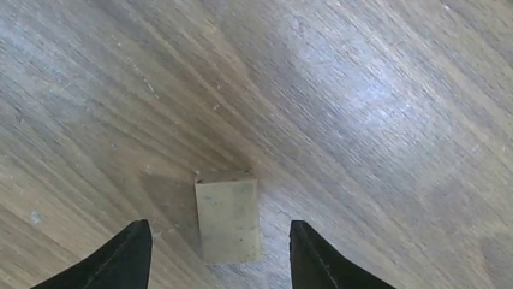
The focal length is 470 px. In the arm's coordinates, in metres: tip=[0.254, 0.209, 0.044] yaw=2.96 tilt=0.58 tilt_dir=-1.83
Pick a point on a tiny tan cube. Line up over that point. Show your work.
Tiny tan cube: pixel (227, 196)
Spot straight below the gripper: (217, 209)
Error right in the image ≈ 0.004 m
Error up in the image ≈ 0.005 m
Image right, in the arm's axes = (cos(yaw), sin(yaw)) = (cos(2.96), sin(2.96)) = (-0.984, 0.181)
Image up, in the arm's axes = (-sin(yaw), cos(yaw)) = (-0.181, -0.984)
Move = error right · image right + error up · image up = 0.004 · (-0.984, 0.181) + 0.005 · (-0.181, -0.984) = (-0.005, -0.004) m
Goal = tip + move = (0.254, 0.209) + (-0.005, -0.004) = (0.249, 0.205) m
Distance to move = √((-0.005)² + (-0.004)²) = 0.006 m
Lined up to begin with (within 0.02 m)? 0.006 < 0.02, so yes
